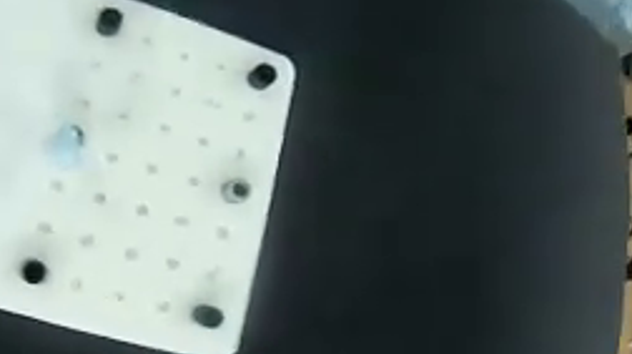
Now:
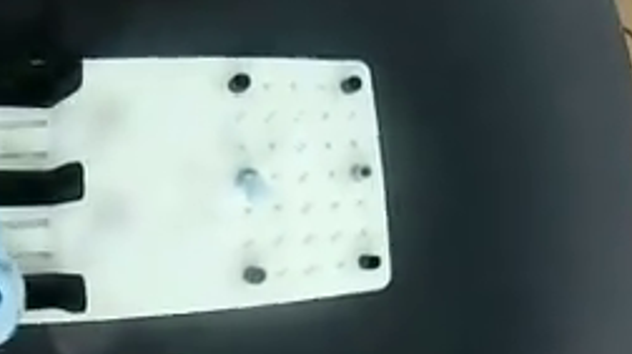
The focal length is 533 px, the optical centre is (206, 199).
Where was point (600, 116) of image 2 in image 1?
[580, 246]
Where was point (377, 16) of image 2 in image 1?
[334, 23]
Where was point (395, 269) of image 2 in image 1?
[245, 340]
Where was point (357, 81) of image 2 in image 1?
[270, 75]
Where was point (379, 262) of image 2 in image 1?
[224, 322]
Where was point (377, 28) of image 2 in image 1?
[328, 35]
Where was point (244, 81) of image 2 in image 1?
[115, 21]
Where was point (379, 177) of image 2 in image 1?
[262, 208]
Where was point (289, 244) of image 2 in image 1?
[101, 251]
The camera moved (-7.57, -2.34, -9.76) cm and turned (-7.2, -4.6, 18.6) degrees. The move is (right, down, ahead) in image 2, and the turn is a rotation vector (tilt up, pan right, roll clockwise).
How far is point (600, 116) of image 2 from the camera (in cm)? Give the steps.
Same point in image 1: (580, 246)
Lens distortion: too large to triangulate
Estimated depth ≈ 41.7 cm
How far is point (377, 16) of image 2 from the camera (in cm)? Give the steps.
Same point in image 1: (334, 23)
Lens distortion: too large to triangulate
Estimated depth ≈ 36.6 cm
